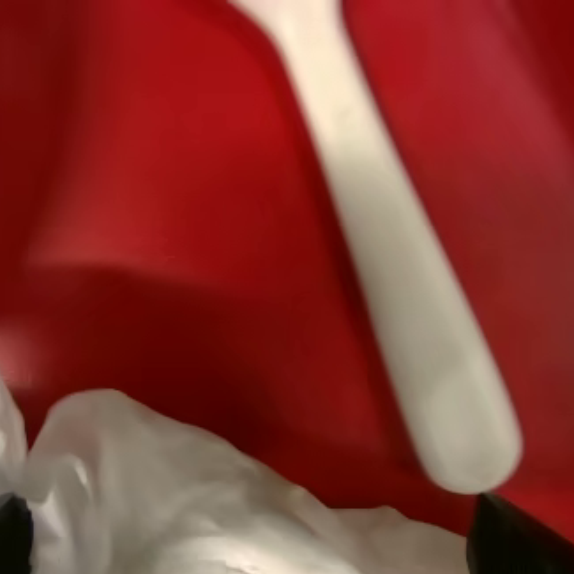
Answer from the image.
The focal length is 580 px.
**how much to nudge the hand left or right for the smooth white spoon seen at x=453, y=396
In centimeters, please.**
Right by 4.2 cm

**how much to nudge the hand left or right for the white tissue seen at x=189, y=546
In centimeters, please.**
Left by 1.3 cm

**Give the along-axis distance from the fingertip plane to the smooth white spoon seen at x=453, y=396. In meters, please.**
Around 0.029 m

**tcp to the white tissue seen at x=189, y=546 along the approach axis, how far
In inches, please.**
Around 0.6 in

